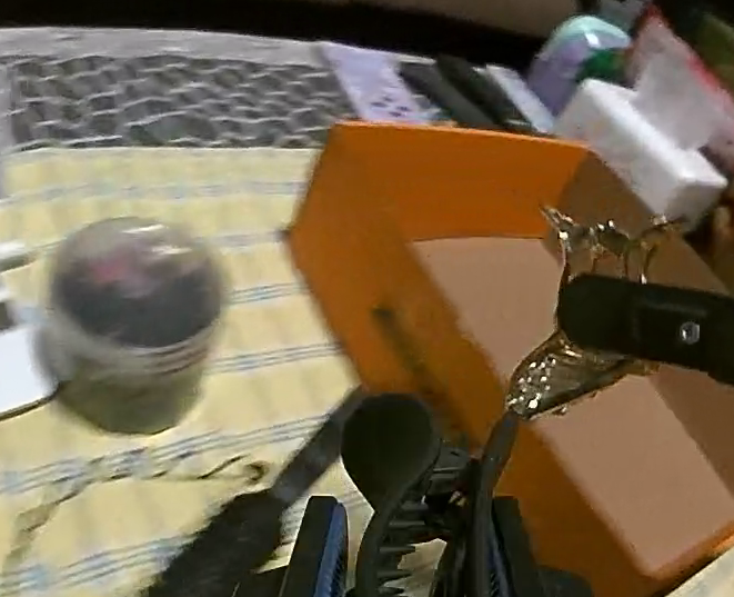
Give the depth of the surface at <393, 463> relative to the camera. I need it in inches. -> I'd estimate 5.0 in.
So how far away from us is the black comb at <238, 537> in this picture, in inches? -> It's 10.8 in away.
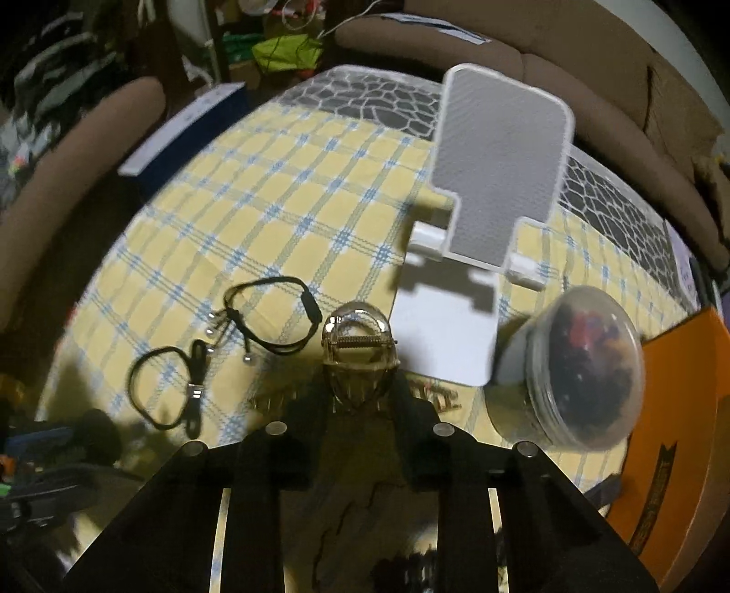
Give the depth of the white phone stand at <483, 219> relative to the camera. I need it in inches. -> I'd estimate 4.4 in.
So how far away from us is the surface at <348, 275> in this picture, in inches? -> It's 6.8 in away.
